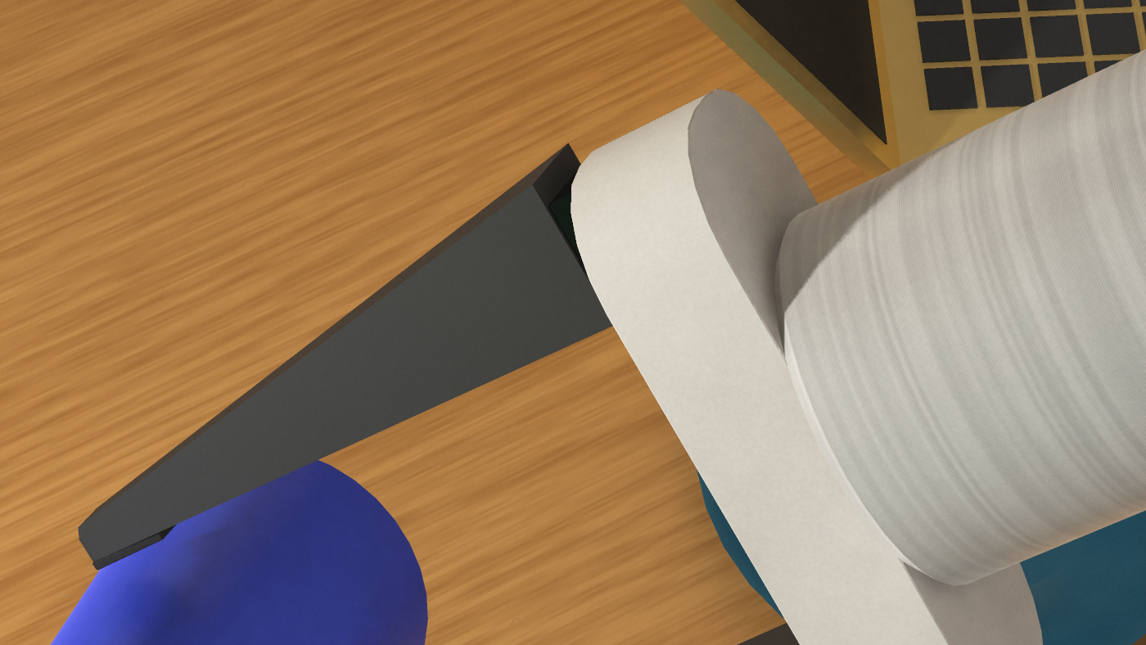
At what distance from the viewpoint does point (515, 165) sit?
1.151 metres

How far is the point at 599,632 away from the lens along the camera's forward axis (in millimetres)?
1065

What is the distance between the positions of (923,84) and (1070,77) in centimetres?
4.9

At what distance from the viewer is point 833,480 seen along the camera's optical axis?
59.7 cm

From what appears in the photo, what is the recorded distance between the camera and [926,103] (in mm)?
1152

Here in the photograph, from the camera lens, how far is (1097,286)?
1.844 feet

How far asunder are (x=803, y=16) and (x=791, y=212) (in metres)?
0.489

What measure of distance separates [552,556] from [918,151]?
18.6cm

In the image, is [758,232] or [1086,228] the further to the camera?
[758,232]

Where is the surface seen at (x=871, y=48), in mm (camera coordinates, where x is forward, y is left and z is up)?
(1149, -98, 90)

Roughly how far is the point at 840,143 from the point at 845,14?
0.050 meters

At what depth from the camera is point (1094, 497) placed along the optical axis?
1.911 feet

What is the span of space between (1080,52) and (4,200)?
35.9 cm

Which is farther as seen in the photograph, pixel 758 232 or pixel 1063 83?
pixel 1063 83

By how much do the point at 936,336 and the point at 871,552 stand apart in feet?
0.150

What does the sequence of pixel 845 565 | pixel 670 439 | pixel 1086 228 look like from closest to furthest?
1. pixel 1086 228
2. pixel 845 565
3. pixel 670 439

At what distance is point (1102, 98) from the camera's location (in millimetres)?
575

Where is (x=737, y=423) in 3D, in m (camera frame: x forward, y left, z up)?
(0.598, -0.028, -0.017)

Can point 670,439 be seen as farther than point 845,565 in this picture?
Yes

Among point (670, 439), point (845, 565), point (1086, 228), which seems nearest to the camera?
point (1086, 228)

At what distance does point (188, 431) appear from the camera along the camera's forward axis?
1.098 meters

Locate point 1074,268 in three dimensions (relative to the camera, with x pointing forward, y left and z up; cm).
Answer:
(56.4, -8.1, 0.9)

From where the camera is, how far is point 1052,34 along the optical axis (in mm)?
1165
